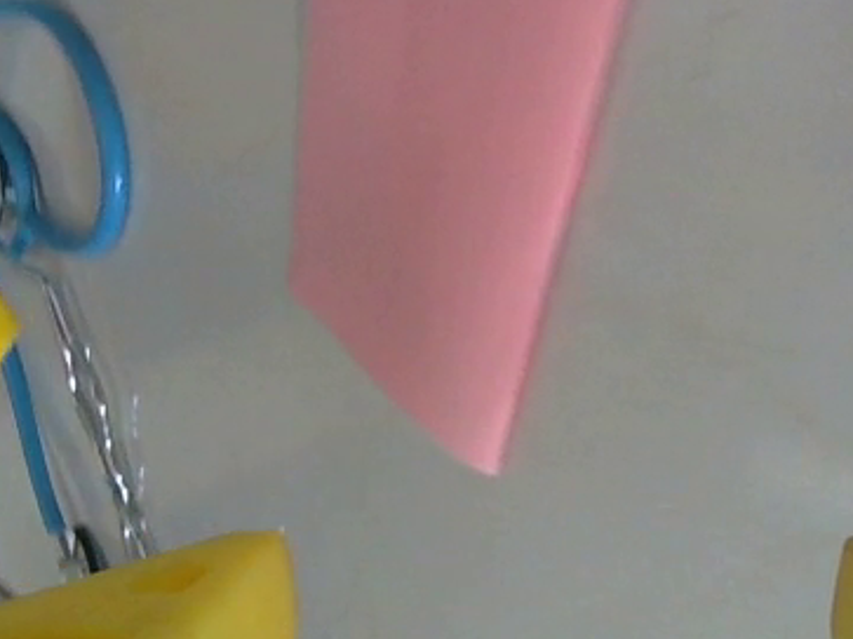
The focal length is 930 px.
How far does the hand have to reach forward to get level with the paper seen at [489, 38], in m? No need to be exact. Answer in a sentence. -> The approach depth from the fingertips to the paper seen at [489, 38] is about 0.14 meters.
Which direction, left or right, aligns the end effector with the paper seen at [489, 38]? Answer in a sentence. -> Relative to the end effector, the paper seen at [489, 38] falls on the left.
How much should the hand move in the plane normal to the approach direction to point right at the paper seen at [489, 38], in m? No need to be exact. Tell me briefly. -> Shift 0.02 meters to the left and 0.02 meters up.
